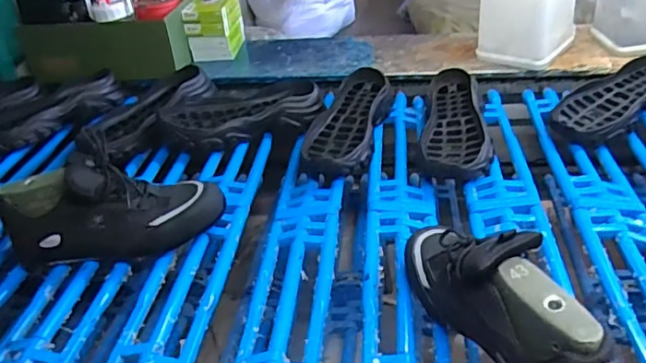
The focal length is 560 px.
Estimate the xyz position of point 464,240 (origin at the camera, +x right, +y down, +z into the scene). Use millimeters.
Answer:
(145, 60, 570)

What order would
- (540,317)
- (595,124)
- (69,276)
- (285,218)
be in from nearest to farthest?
(540,317) → (69,276) → (285,218) → (595,124)

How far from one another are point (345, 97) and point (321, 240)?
0.38 m

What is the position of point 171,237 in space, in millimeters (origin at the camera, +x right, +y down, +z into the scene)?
(-204, 75, 747)

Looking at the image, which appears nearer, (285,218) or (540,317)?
(540,317)

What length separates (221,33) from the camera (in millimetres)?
1232

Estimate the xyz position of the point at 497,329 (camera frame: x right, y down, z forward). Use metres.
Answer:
(0.162, 0.137, 0.514)

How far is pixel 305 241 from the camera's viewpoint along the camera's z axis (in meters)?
0.78

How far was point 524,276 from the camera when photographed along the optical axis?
19.73 inches

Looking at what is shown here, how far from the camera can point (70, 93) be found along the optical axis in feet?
3.63

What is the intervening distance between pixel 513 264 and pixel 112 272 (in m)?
0.51

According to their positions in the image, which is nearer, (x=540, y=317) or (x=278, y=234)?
(x=540, y=317)

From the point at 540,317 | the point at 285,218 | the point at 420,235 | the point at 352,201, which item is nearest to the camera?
the point at 540,317

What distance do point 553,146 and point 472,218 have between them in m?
0.23

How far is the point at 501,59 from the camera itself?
1.14 meters

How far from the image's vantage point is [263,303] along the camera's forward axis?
69.2 centimetres

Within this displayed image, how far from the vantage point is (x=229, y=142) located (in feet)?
3.25

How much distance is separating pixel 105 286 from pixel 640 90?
93.3 centimetres

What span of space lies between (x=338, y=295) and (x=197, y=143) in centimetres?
35.7

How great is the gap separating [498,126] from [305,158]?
0.36 m

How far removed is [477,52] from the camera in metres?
1.17

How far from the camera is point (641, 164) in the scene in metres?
0.89

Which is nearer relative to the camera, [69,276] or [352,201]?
[69,276]
